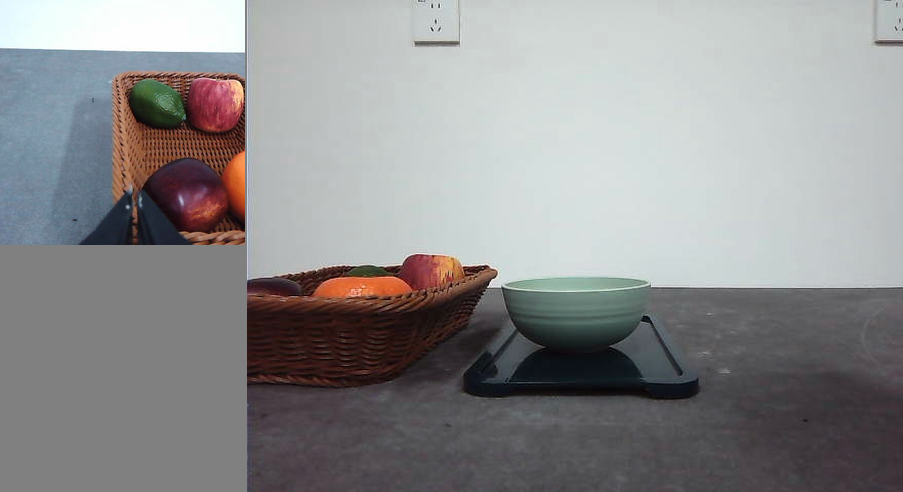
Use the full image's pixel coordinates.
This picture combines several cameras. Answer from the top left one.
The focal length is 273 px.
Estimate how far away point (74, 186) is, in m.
0.294
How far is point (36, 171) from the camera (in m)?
0.309
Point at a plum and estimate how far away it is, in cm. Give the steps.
Location: (187, 194)
Opposite edges: (165, 165), (216, 224)
Size in pixels = sqrt((216 - 165)**2 + (224 - 165)**2) = 78 px
True size ~ 5.7 cm
Distance from the camera = focal length * true size / size in pixels = 273 * 5.7 / 78 = 20.0 cm
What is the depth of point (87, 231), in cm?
24.7
